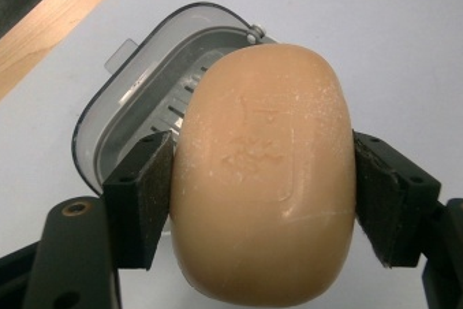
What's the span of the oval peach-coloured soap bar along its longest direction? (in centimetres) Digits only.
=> 8.3
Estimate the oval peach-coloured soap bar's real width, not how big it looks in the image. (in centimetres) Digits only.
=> 5.5
